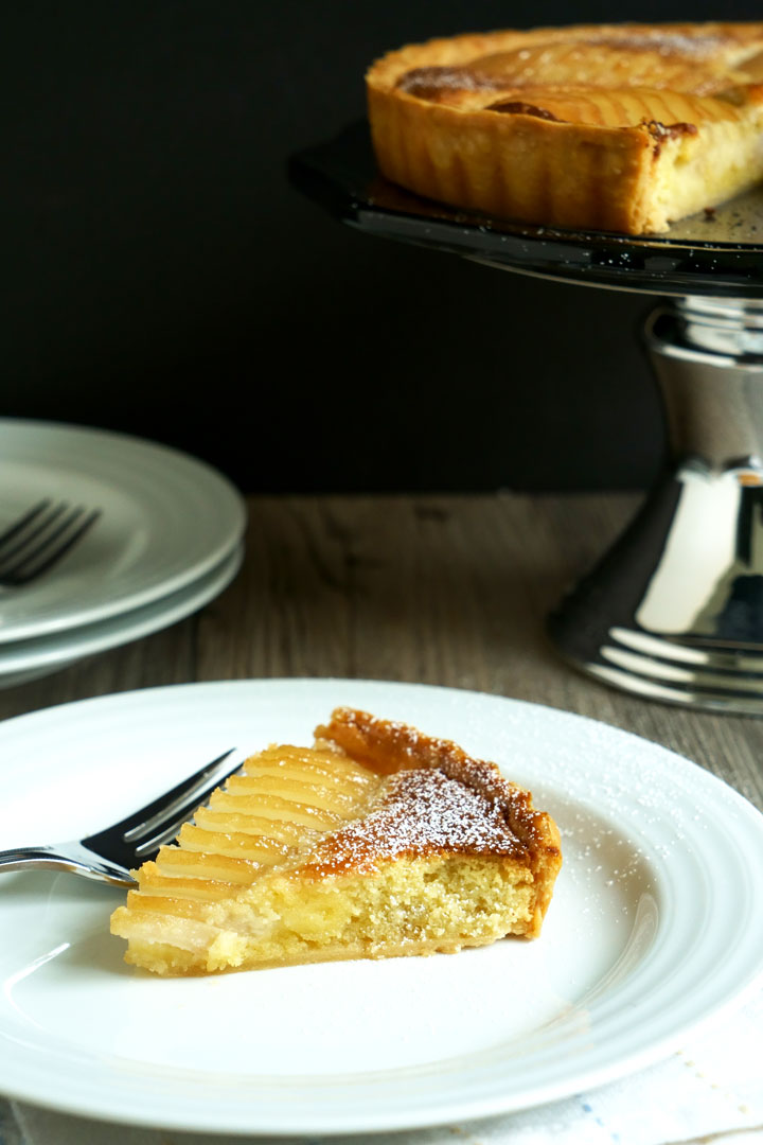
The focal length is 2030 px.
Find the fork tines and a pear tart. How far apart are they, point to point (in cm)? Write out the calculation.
Fork tines: pixel (160, 816), depth ≈ 55.4 cm
Pear tart: pixel (344, 857), depth ≈ 51.6 cm
Offset across the image ≈ 5.1 cm
Depth offset = 55.4 − 51.6 = 3.8 cm
Straight-line distance = √(offset across the image² + depth offset²) = √(5.1² + 3.8²) = 6.4 cm
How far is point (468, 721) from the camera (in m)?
0.602
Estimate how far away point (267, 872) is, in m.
0.514
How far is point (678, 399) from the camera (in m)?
0.683
